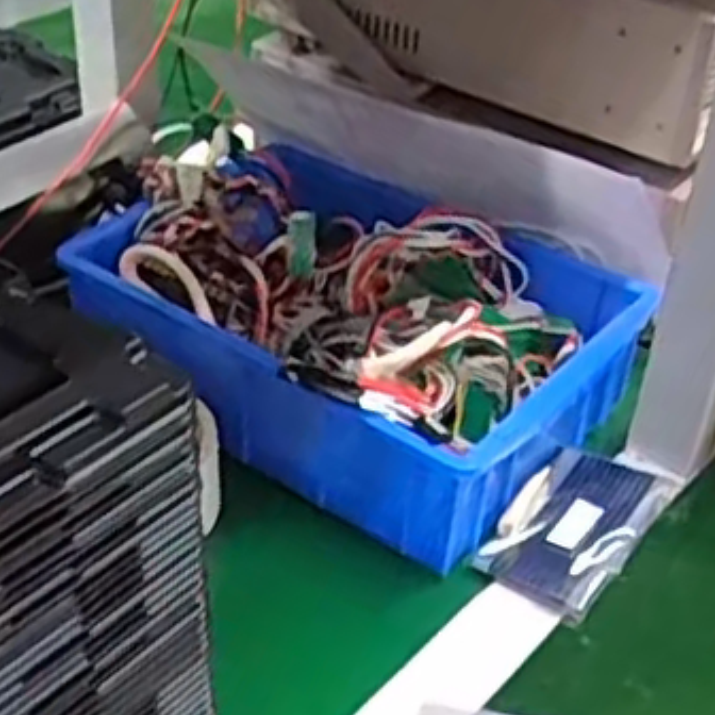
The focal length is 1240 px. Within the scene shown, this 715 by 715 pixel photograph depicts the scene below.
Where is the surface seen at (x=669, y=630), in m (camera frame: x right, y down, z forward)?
(0.155, 0.136, 0.611)

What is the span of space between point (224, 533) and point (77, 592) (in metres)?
0.298

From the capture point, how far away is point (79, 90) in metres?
0.925

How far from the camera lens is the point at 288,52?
943mm

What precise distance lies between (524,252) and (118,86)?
0.332 metres

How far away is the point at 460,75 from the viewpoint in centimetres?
83.2

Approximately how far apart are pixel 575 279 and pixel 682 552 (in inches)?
7.04

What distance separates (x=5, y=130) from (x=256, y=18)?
20.0 cm

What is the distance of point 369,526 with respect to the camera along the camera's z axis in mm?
655

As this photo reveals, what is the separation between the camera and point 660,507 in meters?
0.674

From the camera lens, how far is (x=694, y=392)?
2.707 ft

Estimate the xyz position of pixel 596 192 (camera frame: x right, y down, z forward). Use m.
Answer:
(0.129, -0.088, 0.683)

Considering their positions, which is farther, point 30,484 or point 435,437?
point 435,437

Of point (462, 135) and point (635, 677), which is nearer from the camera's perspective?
point (635, 677)

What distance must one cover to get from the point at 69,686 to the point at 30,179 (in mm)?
420

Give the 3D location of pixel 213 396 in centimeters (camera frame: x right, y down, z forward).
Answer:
(-8.0, 2.2, 68.4)

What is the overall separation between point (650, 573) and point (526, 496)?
8.0 cm

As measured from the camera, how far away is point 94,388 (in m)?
0.379

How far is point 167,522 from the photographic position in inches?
16.02

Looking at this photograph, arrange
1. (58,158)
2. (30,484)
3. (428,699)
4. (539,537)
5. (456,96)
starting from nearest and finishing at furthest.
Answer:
(30,484) < (428,699) < (539,537) < (58,158) < (456,96)

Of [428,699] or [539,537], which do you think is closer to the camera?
[428,699]

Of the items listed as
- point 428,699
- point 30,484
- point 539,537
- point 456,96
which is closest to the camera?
point 30,484

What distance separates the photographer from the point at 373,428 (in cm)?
61.1
